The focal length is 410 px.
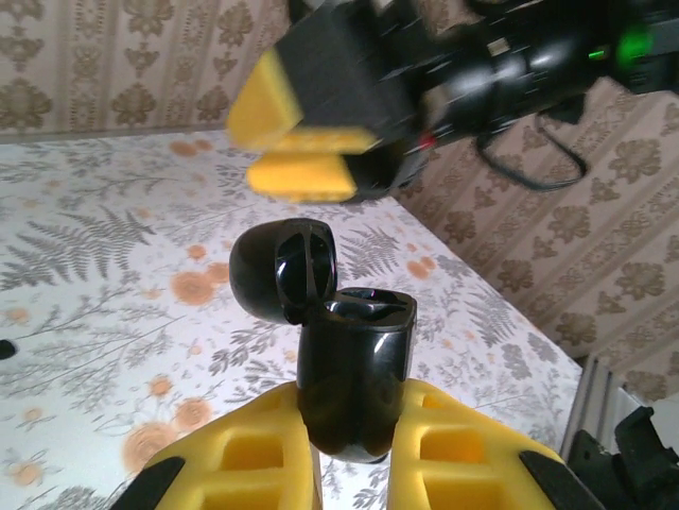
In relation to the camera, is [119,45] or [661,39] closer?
[661,39]

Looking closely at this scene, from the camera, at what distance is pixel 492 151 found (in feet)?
2.450

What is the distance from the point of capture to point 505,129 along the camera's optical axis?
22.2 cm

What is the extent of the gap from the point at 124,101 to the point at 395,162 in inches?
20.82

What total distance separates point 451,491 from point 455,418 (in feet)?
0.053

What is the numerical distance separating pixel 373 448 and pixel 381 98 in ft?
0.460

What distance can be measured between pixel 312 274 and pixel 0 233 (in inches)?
17.49

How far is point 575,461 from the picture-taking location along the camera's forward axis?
1.713 feet

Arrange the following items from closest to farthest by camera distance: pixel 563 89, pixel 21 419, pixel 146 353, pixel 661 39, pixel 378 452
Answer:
pixel 378 452
pixel 661 39
pixel 563 89
pixel 21 419
pixel 146 353

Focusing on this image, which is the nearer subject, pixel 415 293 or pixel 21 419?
pixel 21 419

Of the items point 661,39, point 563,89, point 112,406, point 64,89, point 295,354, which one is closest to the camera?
point 661,39

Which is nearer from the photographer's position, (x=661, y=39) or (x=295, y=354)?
(x=661, y=39)

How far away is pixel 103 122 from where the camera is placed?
0.586 metres

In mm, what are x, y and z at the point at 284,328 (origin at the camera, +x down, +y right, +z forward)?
(83, -66, 470)

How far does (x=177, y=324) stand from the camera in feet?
1.351

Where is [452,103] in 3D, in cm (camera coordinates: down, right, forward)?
(-6.8, 4.9, 18.6)

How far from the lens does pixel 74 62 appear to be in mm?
504

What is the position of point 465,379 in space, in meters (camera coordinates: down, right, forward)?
(0.165, 0.162, 0.547)

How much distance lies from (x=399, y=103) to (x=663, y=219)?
652 mm

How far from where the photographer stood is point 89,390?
0.334m

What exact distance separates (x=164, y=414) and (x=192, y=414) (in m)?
0.023

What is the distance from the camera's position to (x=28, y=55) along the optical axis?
466mm

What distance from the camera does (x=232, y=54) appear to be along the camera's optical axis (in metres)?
0.665
